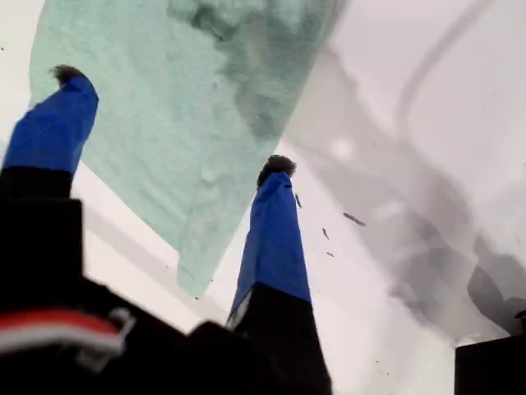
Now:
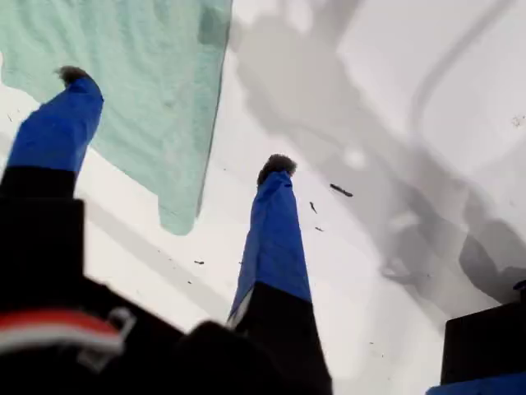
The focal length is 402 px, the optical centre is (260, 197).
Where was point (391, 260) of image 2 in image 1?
[399, 285]
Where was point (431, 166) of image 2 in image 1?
[444, 201]
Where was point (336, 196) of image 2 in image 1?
[349, 224]
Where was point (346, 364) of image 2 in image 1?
[350, 380]
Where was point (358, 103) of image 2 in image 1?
[374, 139]
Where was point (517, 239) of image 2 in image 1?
[523, 272]
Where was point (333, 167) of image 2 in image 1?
[346, 196]
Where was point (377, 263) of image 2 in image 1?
[385, 287]
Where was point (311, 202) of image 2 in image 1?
[323, 229]
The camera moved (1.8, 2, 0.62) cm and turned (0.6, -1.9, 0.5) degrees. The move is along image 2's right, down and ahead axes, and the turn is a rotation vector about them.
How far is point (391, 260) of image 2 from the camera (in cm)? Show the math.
Same point in image 1: (399, 285)
Lens distortion: small
Corrected for the turn = (399, 285) rotated by (-0.6, 1.9, -0.5) degrees = (415, 289)
Shift in y = 289 - 260 = 29 px
Pixels from centre = 289 - 197 = 92 px
Depth = (focal length × move down - pixels from centre × move ahead) / shift = (402 × 2 - 92 × 0.62) / 29 = (804 - 57.04) / 29 = 746.96 / 29 = 25.8 cm
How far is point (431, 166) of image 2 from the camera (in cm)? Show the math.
Same point in image 1: (444, 201)
Lens distortion: small
Corrected for the turn = (444, 201) rotated by (-0.6, 1.9, -0.5) degrees = (460, 204)
Shift in y = 204 - 166 = 38 px
Pixels from centre = 204 - 197 = 7 px
Depth = (focal length × move down - pixels from centre × move ahead) / shift = (402 × 2 - 7 × 0.62) / 38 = (804 - 4.34) / 38 = 799.66 / 38 = 21.0 cm
